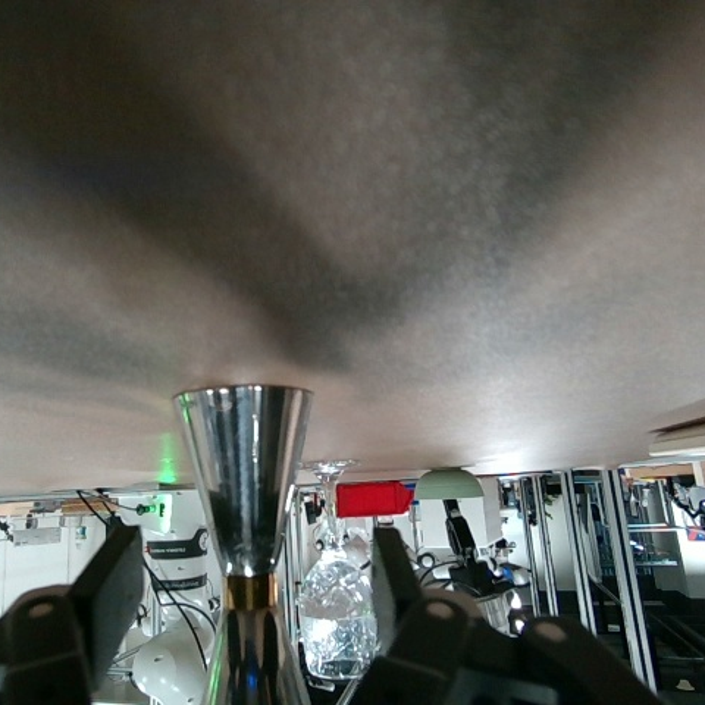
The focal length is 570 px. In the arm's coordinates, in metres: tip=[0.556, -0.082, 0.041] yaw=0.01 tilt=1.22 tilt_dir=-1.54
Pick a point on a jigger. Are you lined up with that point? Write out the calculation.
Jigger: pixel (240, 463)
Going straight down, the gripper lands at: (247, 419)
Error right in the image ≈ -0.001 m
Error up in the image ≈ 0.023 m (measured in the arm's xy plane; from this camera angle, the point appears below the landing spot)
Image right, in the arm's axes = (cos(yaw), sin(yaw)) = (cos(0.01), sin(0.01)) = (1.000, 0.010)
Image up, in the arm's axes = (-sin(yaw), cos(yaw)) = (-0.010, 1.000)
Move = error right · image right + error up · image up = -0.001 · (1.000, 0.010) + 0.023 · (-0.010, 1.000) = (-0.001, 0.023) m
Goal = tip + move = (0.556, -0.082) + (-0.001, 0.023) = (0.555, -0.059) m
Distance to move = √((-0.001)² + 0.023²) = 0.023 m
Lined up (within 0.02 m)? 0.023 ≥ 0.02, so no
